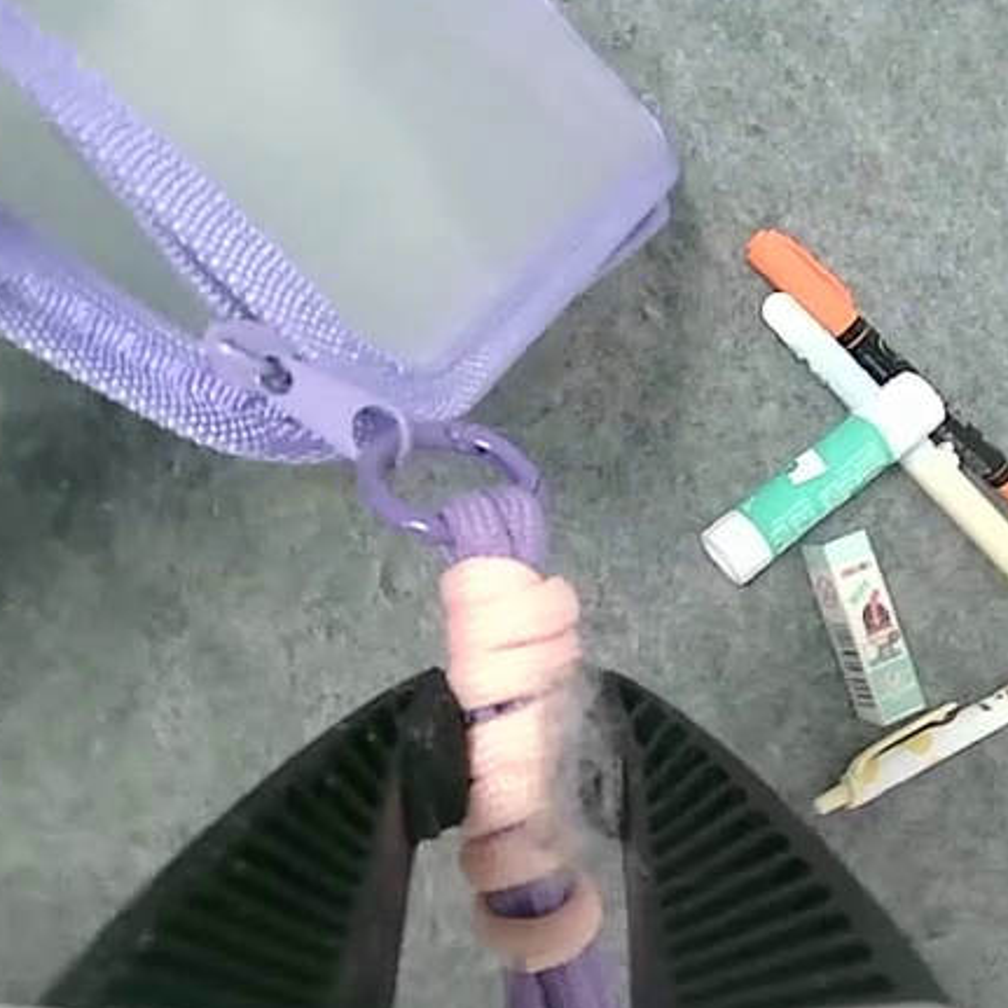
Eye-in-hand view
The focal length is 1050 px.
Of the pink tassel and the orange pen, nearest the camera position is the pink tassel.
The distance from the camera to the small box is 12.5 inches.
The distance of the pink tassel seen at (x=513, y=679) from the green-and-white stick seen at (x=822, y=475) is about 8.1 inches.
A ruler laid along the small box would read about 2.3 inches.
